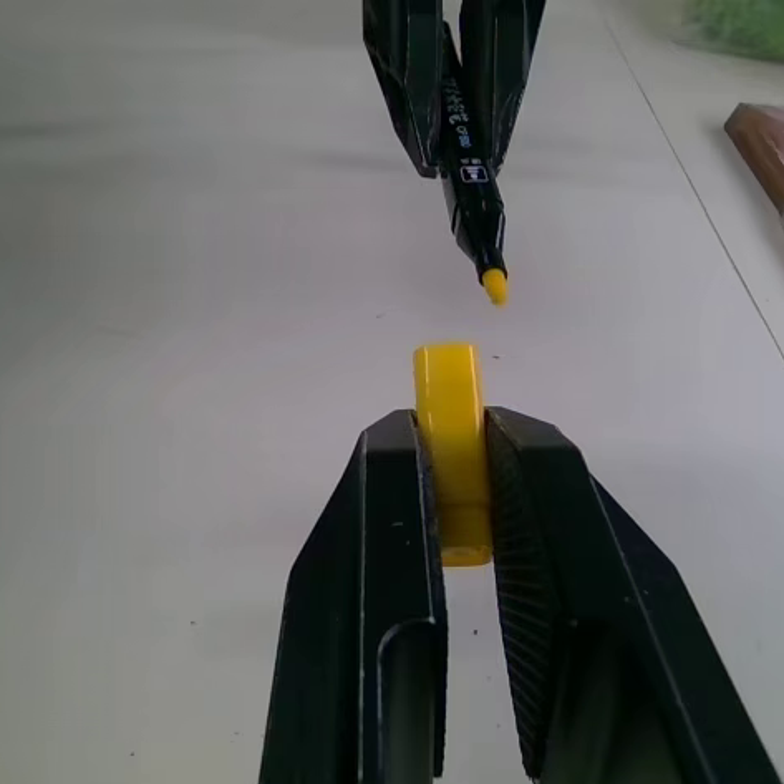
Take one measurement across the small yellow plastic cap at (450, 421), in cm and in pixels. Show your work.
Actual size ≈ 3.3 cm
Opposite edges: (445, 343), (461, 566)
Size in pixels = √((461 - 445)² + (566 - 343)²) = 224 px
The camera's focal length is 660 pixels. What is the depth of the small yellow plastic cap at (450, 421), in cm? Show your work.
Depth = focal length × actual size / size in pixels = 660 × 3.3 / 224 = 9.7 cm
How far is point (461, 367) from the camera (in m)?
0.10
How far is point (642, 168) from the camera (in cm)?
37.1
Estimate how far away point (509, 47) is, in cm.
14.6
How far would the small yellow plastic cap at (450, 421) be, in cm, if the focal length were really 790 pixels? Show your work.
Depth = focal length × actual size / size in pixels = 790 × 3.3 / 224 = 11.6 cm
